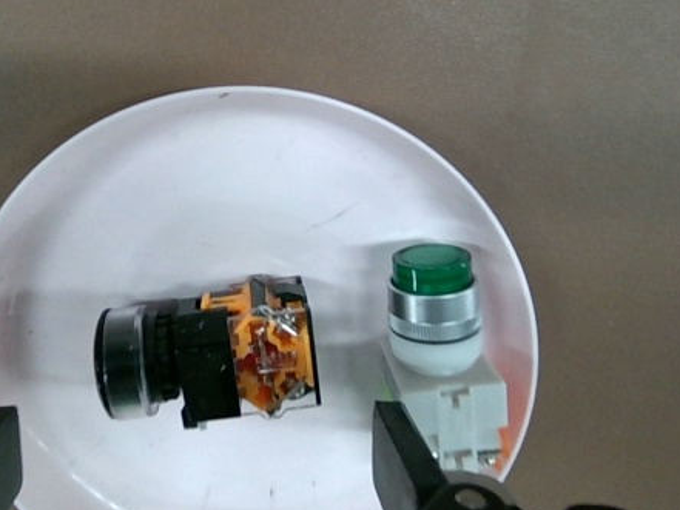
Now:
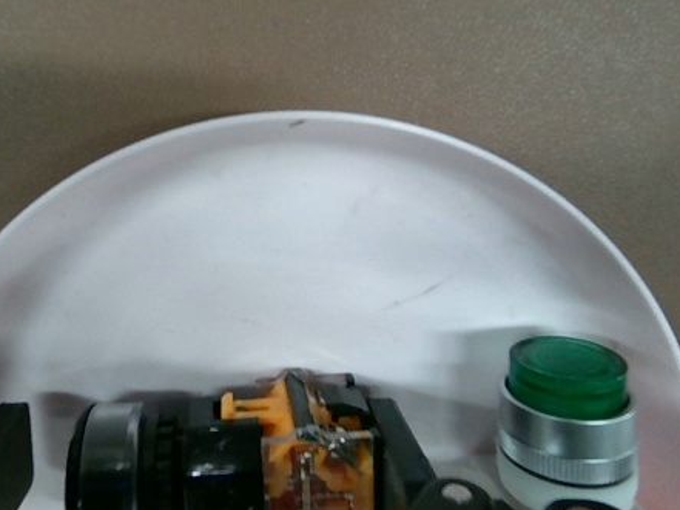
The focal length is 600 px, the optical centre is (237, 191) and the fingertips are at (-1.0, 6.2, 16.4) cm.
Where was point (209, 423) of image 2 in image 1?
[192, 312]
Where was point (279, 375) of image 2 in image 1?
[246, 280]
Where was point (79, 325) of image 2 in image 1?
[84, 252]
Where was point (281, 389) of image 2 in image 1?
[246, 289]
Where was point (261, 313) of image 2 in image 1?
[215, 238]
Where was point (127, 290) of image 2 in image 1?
[117, 225]
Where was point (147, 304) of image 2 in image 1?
[133, 234]
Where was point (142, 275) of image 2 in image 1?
[127, 213]
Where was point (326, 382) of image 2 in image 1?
[280, 282]
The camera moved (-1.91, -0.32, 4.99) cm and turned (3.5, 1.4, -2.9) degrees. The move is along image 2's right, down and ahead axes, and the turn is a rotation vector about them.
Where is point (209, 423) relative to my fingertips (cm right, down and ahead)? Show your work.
Match in image 1: (192, 312)
Lens distortion: small
With the camera's turn undone = (192, 312) rotated by (-3.5, -1.4, 2.9) degrees = (169, 348)
Shift in y = 348 - 423 = -75 px
Pixels from centre = 348 - 191 = 157 px
Depth = (focal length · move down - pixels from centre · move ahead) / shift = (600 · (-0.32) - 157 · 4.99) / (-75) = (-192 - 783.43) / (-75) = -975.43 / (-75) = 13.0 cm
Right of the camera = (x - centre x) · depth / focal length = (209 - 237) · 13.0 / 600 = -0.6 cm
Down from the camera = (y - centre y) · depth / focal length = (423 - 191) · 13.0 / 600 = 5.0 cm
Offset = (right, down, depth) - fingertips = (-0.6, 5.0, 13.0) - (-1.0, 6.2, 16.4) = (0.4, -1.2, -3.4) cm
Would closing now pinch that exact spot? maybe
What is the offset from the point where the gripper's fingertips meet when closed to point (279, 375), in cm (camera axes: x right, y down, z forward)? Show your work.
Match in image 1: (246, 280)
Lens distortion: small
With the camera's turn undone = (246, 280) rotated by (-3.5, -1.4, 2.9) degrees = (226, 318)
Shift in y = 318 - 375 = -57 px
Pixels from centre = 318 - 191 = 127 px
Depth = (focal length · move down - pixels from centre · move ahead) / shift = (600 · (-0.32) - 127 · 4.99) / (-57) = (-192 - 633.73) / (-57) = -825.73 / (-57) = 14.5 cm
Right of the camera = (x - centre x) · depth / focal length = (279 - 237) · 14.5 / 600 = 1.0 cm
Down from the camera = (y - centre y) · depth / focal length = (375 - 191) · 14.5 / 600 = 4.4 cm
Offset = (right, down, depth) - fingertips = (1.0, 4.4, 14.5) - (-1.0, 6.2, 16.4) = (2.0, -1.8, -1.9) cm
Would closing now pinch that exact spot? no
